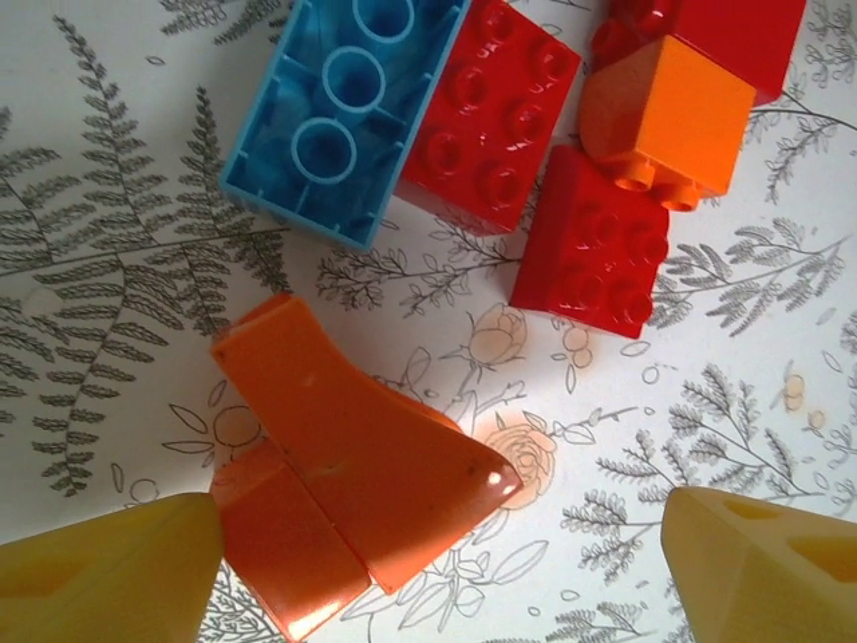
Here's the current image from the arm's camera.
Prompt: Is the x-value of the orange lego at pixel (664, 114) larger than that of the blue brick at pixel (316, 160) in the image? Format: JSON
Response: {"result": "yes"}

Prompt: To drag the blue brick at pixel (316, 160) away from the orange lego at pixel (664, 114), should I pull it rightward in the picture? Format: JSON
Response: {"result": "no"}

